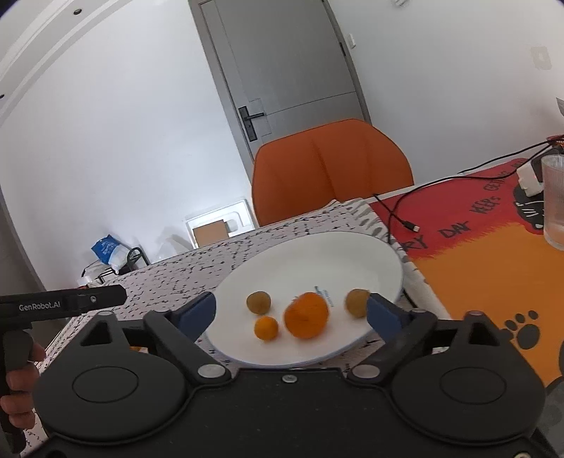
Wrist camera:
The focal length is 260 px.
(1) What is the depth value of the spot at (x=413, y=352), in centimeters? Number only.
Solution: 6.5
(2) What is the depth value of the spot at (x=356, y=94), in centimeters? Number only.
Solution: 154.3
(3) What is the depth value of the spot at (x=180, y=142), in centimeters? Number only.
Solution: 160.6
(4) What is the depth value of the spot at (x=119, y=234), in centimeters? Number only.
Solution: 182.2
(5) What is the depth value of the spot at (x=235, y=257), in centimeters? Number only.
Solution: 44.6
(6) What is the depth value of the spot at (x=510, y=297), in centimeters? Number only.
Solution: 18.4
